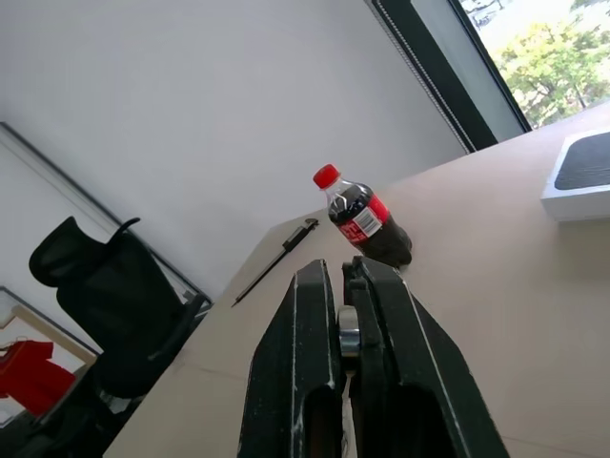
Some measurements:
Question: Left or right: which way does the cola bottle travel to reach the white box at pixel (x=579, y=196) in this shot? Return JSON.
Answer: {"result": "right"}

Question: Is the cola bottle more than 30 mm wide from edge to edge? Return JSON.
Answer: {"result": true}

